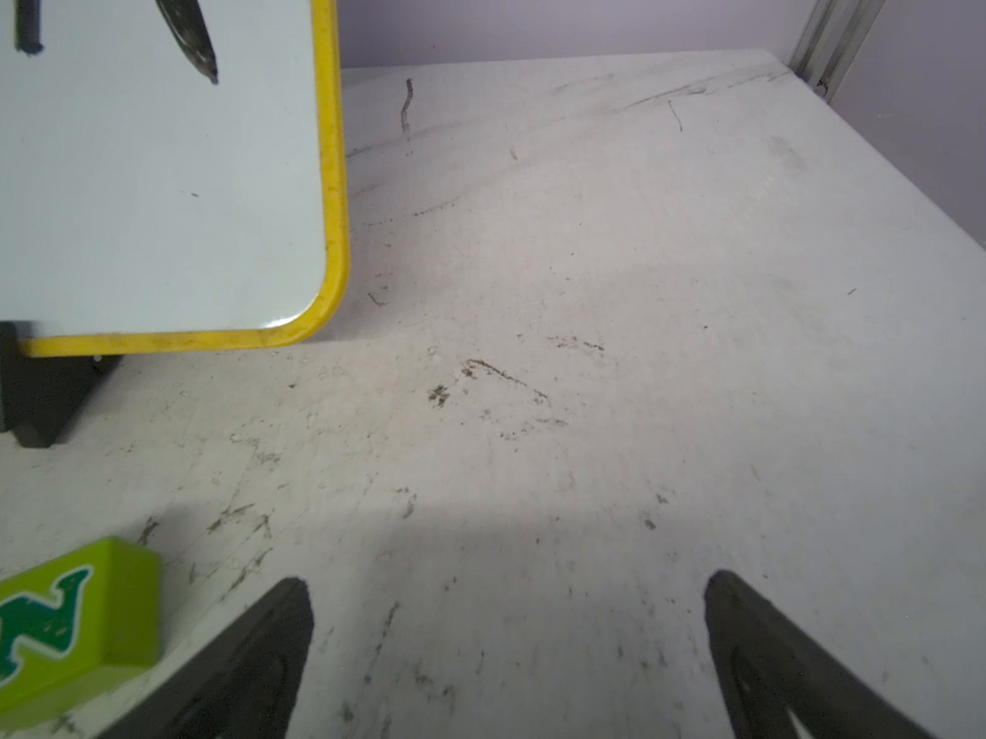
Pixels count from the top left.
Q1. Along the gripper's pointing direction, how far is the fingertip plane from the whiteboard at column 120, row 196?
A) 4.4 cm
B) 7.0 cm
A1. B)

Q2. How far laterally do the gripper fingers have to travel to be aligned with the whiteboard?
A) 11.7 cm to the right
B) 11.7 cm to the left
A2. B)

Q3. How far left or right should I steer the arm to line up with the block?
A) 10.1 cm to the left
B) 10.1 cm to the right
A3. A)

